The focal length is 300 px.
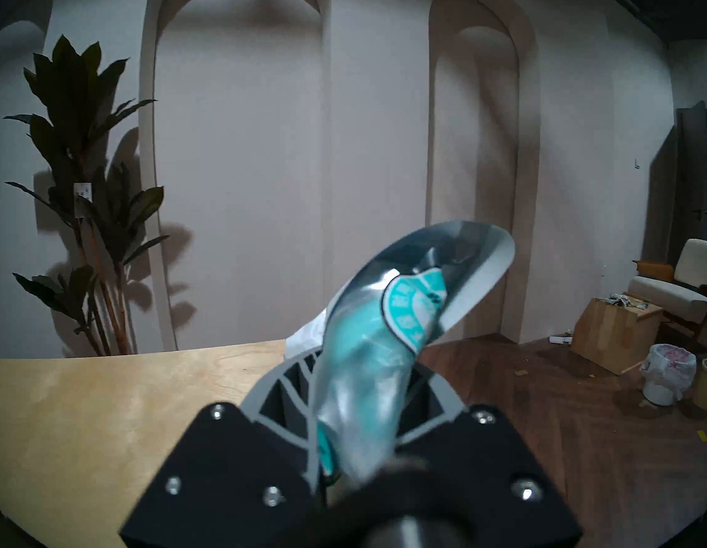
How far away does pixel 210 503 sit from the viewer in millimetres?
56

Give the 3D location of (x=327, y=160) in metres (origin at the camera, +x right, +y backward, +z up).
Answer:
(-0.122, -1.398, 0.534)

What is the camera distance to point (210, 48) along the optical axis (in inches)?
48.43

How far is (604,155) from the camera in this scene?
6.187 ft

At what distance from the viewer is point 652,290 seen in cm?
179.9

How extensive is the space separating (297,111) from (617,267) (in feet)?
10.001

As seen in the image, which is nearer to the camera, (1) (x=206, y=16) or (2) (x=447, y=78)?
(1) (x=206, y=16)

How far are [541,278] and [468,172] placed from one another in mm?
854

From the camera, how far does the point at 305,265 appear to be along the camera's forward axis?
1605 mm

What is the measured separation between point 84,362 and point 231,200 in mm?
1184

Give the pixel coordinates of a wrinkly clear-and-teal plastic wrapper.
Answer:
[380, 343]

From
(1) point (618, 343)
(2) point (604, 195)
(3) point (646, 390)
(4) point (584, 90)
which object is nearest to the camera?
(3) point (646, 390)

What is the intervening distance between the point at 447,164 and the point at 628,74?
7.713 ft

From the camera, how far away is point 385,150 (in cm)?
140.7

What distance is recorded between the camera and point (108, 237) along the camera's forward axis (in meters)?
1.035

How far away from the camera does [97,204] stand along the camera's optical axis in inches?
39.24

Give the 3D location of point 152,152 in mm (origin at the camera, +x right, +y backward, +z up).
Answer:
(-903, -1246, 539)

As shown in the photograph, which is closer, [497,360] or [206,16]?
[206,16]
